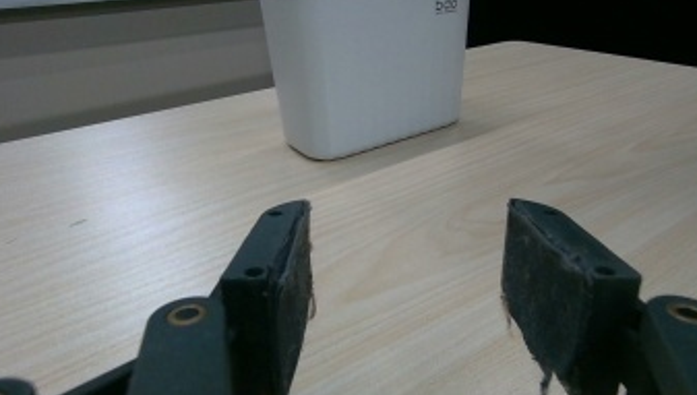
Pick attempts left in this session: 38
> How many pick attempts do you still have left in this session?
38 pick attempts
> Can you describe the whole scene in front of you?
I'm looking across a pale wood-grain tabletop with a white container standing on it towards the back. My two dark gripper fingers reach in from the bottom, open and with nothing between them. Behind the table there is a greyish area on the left and a very dark area on the right.
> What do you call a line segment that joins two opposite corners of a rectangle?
It is called a diagonal.
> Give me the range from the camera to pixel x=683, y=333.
59 mm.
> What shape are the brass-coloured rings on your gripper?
Round
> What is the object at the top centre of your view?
It looks like a white plastic bin or container with rounded corners.
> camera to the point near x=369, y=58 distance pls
297 mm.
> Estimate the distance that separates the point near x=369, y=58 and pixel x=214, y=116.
194 mm.
